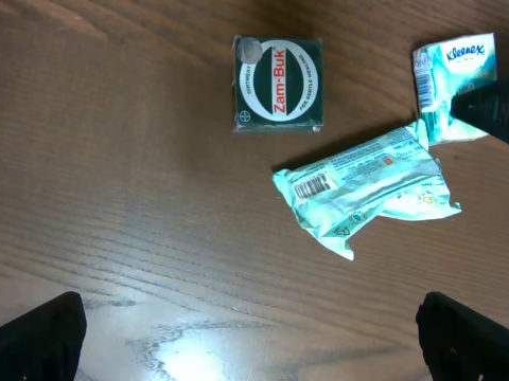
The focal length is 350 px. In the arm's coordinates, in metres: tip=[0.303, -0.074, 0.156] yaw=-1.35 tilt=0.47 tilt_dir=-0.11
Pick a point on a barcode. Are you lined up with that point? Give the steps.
Barcode: pixel (314, 185)
Spot straight below the gripper: (212, 233)
Gap right in the picture ≈ 0.070 m
Gap up in the picture ≈ 0.037 m
Picture right, in the arm's axes = (cos(yaw), sin(yaw)) = (cos(-1.35), sin(-1.35)) = (0.219, -0.976)
Picture up, in the arm's axes = (-sin(yaw), cos(yaw)) = (0.976, 0.219)
Move = gap right × picture right + gap up × picture up = 0.070 × (0.219, -0.976) + 0.037 × (0.976, 0.219) = (0.051, -0.060) m
Goal = tip + move = (0.303, -0.074) + (0.051, -0.060) = (0.354, -0.134) m
Distance to move = √(0.051² + (-0.060)²) = 0.079 m
Lined up (within 0.02 m)? 0.079 ≥ 0.02, so no
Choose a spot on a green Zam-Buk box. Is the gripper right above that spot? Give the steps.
Green Zam-Buk box: pixel (279, 62)
Spot straight below the gripper: (212, 233)
Gap right in the picture ≈ 0.043 m
Gap up in the picture ≈ 0.122 m
Picture right, in the arm's axes = (cos(yaw), sin(yaw)) = (cos(-1.35), sin(-1.35)) = (0.219, -0.976)
Picture up, in the arm's axes = (-sin(yaw), cos(yaw)) = (0.976, 0.219)
Move = gap right × picture right + gap up × picture up = 0.043 × (0.219, -0.976) + 0.122 × (0.976, 0.219) = (0.128, -0.015) m
Goal = tip + move = (0.303, -0.074) + (0.128, -0.015) = (0.431, -0.089) m
Distance to move = √(0.128² + (-0.015)²) = 0.129 m
Lined up (within 0.02 m)? 0.129 ≥ 0.02, so no
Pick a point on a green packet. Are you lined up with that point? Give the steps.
Green packet: pixel (378, 180)
Spot straight below the gripper: (212, 233)
Gap right in the picture ≈ 0.112 m
Gap up in the picture ≈ 0.041 m
Picture right, in the arm's axes = (cos(yaw), sin(yaw)) = (cos(-1.35), sin(-1.35)) = (0.219, -0.976)
Picture up, in the arm's axes = (-sin(yaw), cos(yaw)) = (0.976, 0.219)
Move = gap right × picture right + gap up × picture up = 0.112 × (0.219, -0.976) + 0.041 × (0.976, 0.219) = (0.065, -0.100) m
Goal = tip + move = (0.303, -0.074) + (0.065, -0.100) = (0.368, -0.174) m
Distance to move = √(0.065² + (-0.100)²) = 0.119 m
Lined up (within 0.02 m)? 0.119 ≥ 0.02, so no
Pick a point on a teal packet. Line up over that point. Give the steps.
Teal packet: pixel (455, 62)
Spot straight below the gripper: (212, 233)
Gap right in the picture ≈ 0.178 m
Gap up in the picture ≈ 0.130 m
Picture right, in the arm's axes = (cos(yaw), sin(yaw)) = (cos(-1.35), sin(-1.35)) = (0.219, -0.976)
Picture up, in the arm's axes = (-sin(yaw), cos(yaw)) = (0.976, 0.219)
Move = gap right × picture right + gap up × picture up = 0.178 × (0.219, -0.976) + 0.130 × (0.976, 0.219) = (0.166, -0.145) m
Goal = tip + move = (0.303, -0.074) + (0.166, -0.145) = (0.469, -0.219) m
Distance to move = √(0.166² + (-0.145)²) = 0.220 m
Already lined up (within 0.02 m)? 0.220 ≥ 0.02, so no
